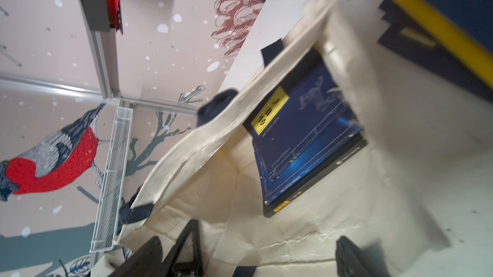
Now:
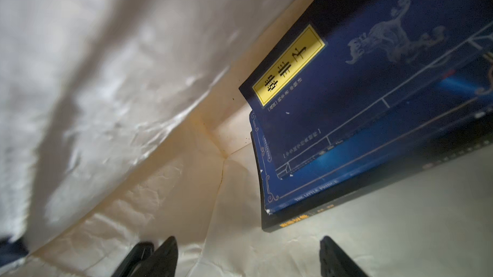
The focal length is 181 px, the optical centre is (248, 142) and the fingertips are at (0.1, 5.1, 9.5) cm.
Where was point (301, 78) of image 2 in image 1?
[278, 117]
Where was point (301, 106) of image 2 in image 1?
[279, 133]
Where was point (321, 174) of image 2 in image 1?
[292, 174]
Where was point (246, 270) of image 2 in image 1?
[254, 241]
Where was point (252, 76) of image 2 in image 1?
[250, 116]
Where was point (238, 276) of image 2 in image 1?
[249, 244]
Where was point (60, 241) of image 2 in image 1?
[152, 219]
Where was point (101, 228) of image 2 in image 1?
[170, 212]
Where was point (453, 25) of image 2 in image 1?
[337, 93]
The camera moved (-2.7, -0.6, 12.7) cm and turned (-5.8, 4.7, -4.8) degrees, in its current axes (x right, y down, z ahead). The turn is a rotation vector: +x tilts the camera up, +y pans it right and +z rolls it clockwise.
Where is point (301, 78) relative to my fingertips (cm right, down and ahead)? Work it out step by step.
Same point in image 1: (278, 117)
Lens distortion: small
With the camera's turn undone = (278, 117) rotated by (5.8, -4.7, 4.8) degrees = (266, 100)
Shift in x = 266 − 301 = -35 px
Pixels from centre = 266 − 248 = 18 px
Depth = (focal length × move right − pixels from centre × move ahead) ÷ shift = (181 × (-2.7) − 18 × 12.7) ÷ (-35) = (-488.7 − 228.6) ÷ (-35) = -717.3 ÷ (-35) = 20.5 cm
Right of the camera ≈ 6.0 cm
Down from the camera ≈ -6.7 cm
Offset = (right, down, depth) − fingertips = (6.0, -6.7, 20.5) − (0.1, 5.1, 9.5) = (5.9, -11.8, 11.0) cm
Between the fingers? no
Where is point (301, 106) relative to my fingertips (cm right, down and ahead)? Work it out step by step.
Same point in image 1: (279, 133)
Lens distortion: small
With the camera's turn undone = (279, 133) rotated by (5.8, -4.7, 4.8) degrees = (266, 117)
Shift in x = 266 − 301 = -35 px
Pixels from centre = 266 − 248 = 18 px
Depth = (focal length × move right − pixels from centre × move ahead) ÷ shift = (181 × (-2.7) − 18 × 12.7) ÷ (-35) = (-488.7 − 228.6) ÷ (-35) = -717.3 ÷ (-35) = 20.5 cm
Right of the camera ≈ 5.9 cm
Down from the camera ≈ -3.9 cm
Offset = (right, down, depth) − fingertips = (5.9, -3.9, 20.5) − (0.1, 5.1, 9.5) = (5.8, -9.0, 11.0) cm
Between the fingers? no
